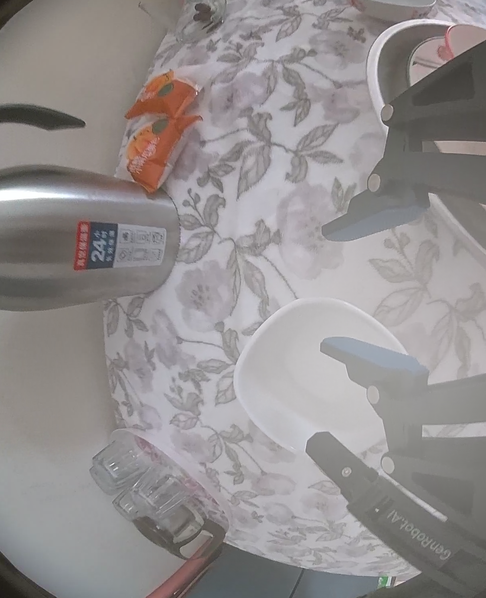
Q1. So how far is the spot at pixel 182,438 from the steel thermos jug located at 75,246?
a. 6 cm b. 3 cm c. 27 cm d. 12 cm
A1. c.

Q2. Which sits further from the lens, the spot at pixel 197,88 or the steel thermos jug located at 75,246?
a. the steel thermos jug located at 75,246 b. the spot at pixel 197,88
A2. b.

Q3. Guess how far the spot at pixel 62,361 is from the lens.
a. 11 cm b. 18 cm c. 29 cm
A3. c.

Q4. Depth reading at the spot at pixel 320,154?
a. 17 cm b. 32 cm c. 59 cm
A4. a.

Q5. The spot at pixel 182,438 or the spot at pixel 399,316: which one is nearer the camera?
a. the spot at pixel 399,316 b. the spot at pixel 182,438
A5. a.

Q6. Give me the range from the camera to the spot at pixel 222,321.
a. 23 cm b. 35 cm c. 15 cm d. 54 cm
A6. a.

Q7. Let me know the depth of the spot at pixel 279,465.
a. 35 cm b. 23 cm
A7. b.

